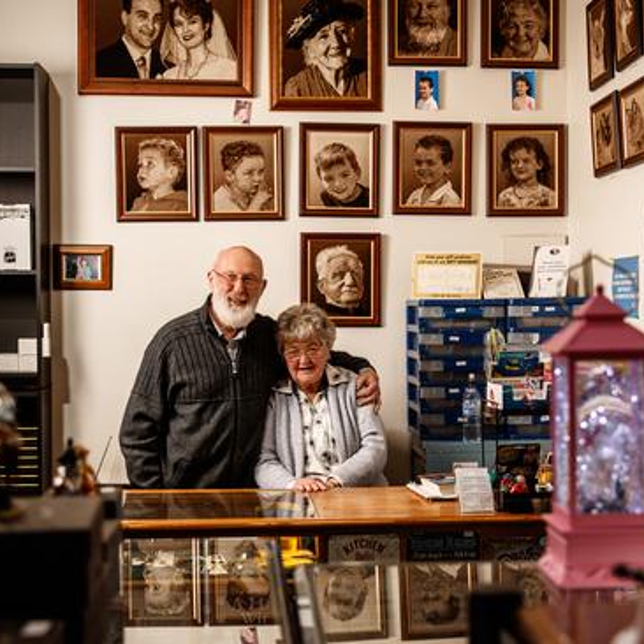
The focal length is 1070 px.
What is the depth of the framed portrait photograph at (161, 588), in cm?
278.9
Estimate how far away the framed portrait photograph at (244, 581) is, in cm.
278.9
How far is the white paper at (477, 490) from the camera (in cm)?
350.2
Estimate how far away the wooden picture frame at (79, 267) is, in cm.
560.2
